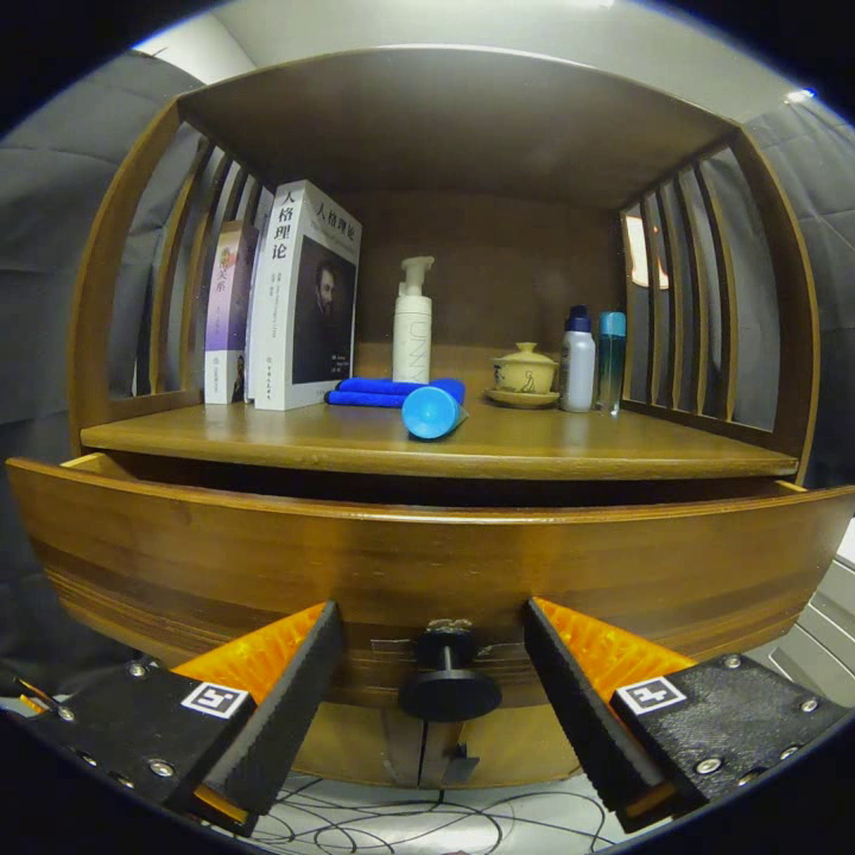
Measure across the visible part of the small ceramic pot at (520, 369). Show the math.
Real span ≈ 6.8 cm
Edges: (494, 367), (556, 367)
Span in the image = 556 - 494 = 62 px
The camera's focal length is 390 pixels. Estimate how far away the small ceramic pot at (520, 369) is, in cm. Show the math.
Depth = focal length × real span / span in the image = 390 × 6.8 / 62 = 42.8 cm
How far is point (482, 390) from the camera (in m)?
0.523
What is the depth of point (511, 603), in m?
0.141
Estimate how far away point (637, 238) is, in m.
0.428
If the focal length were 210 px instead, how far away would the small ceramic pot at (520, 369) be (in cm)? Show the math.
Depth = focal length × real span / span in the image = 210 × 6.8 / 62 = 23.0 cm
